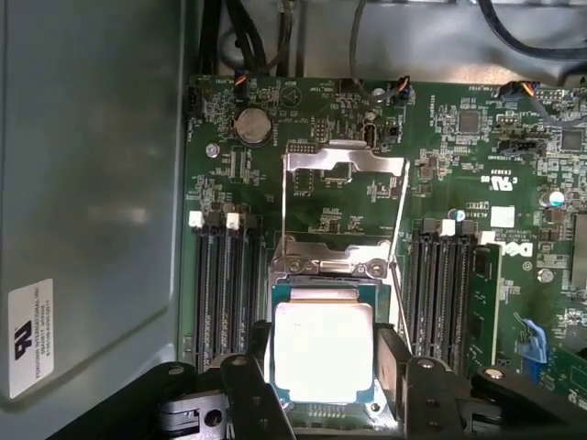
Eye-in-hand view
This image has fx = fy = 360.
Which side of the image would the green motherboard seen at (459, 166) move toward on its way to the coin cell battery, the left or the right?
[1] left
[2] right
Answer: 1
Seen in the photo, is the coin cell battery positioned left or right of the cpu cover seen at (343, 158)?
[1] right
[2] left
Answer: 2
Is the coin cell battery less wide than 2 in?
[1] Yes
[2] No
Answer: 1
